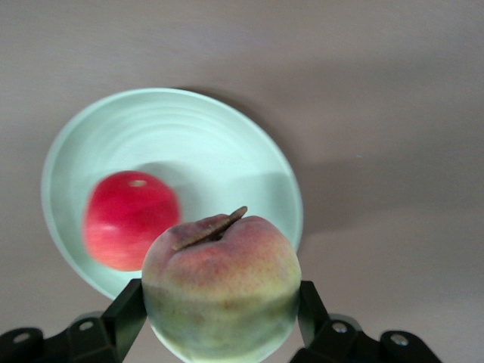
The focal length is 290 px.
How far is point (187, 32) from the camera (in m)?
0.229
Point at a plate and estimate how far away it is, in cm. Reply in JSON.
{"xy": [180, 136], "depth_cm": 25.4}
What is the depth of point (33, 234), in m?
0.303
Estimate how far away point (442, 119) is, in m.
0.245
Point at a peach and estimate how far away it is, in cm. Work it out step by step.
Location: (221, 274)
Opposite edges: (147, 312), (300, 271)
Size in pixels = sqrt((300 - 147)^2 + (312 - 271)^2) = 158 px
Physical size ≈ 7.3 cm
Depth = focal length * physical size / size in pixels = 290 * 7.3 / 158 = 13.4 cm
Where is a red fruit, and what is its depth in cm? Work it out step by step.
Location: (133, 207)
Opposite edges: (93, 258), (157, 179)
Size in pixels = sqrt((157 - 93)^2 + (258 - 179)^2) = 102 px
Physical size ≈ 7.5 cm
Depth = focal length * physical size / size in pixels = 290 * 7.5 / 102 = 21.3 cm
